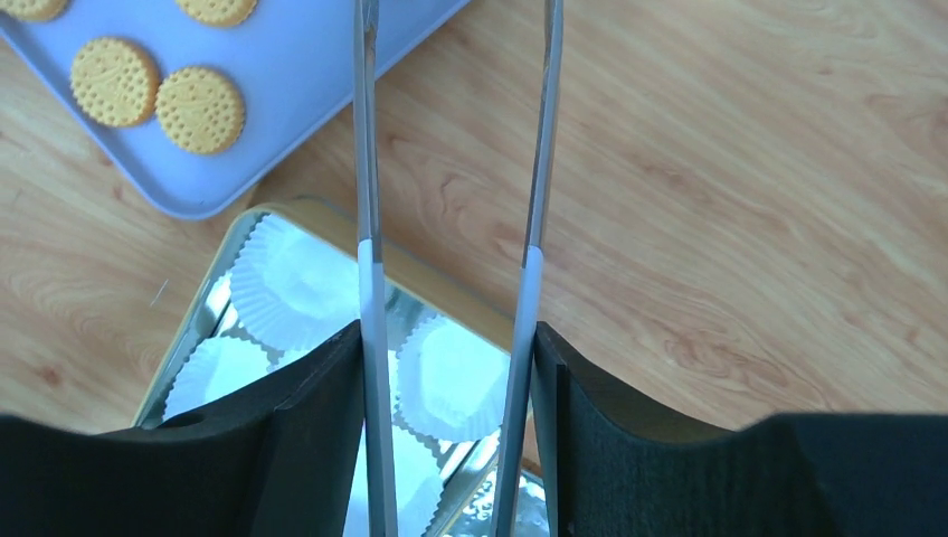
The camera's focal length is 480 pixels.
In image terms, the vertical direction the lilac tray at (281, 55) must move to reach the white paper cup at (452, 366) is down.
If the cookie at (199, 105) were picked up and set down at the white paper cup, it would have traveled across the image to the right.
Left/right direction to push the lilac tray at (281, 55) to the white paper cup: right.
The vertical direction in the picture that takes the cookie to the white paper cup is down.
